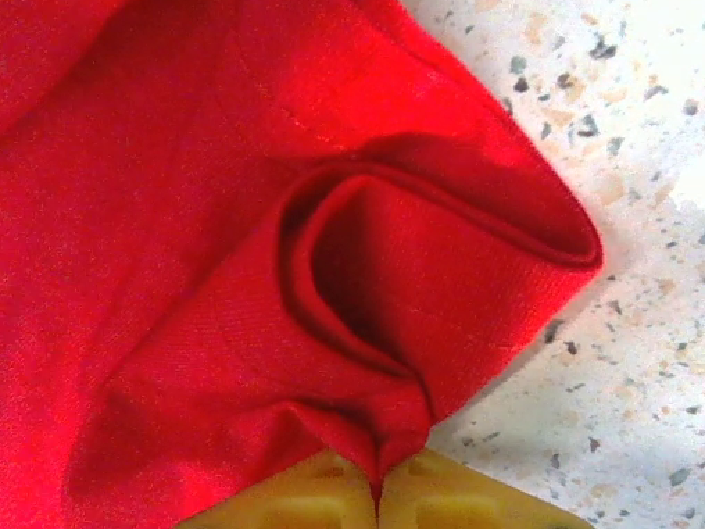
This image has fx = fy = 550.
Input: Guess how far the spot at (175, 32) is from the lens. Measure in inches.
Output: 3 in
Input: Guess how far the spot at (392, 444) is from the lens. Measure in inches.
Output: 3 in
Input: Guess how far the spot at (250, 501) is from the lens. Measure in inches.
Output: 3 in
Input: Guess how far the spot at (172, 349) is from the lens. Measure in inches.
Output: 3 in
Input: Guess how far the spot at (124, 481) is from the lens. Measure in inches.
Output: 4 in
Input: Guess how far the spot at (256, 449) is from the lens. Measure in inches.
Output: 4 in
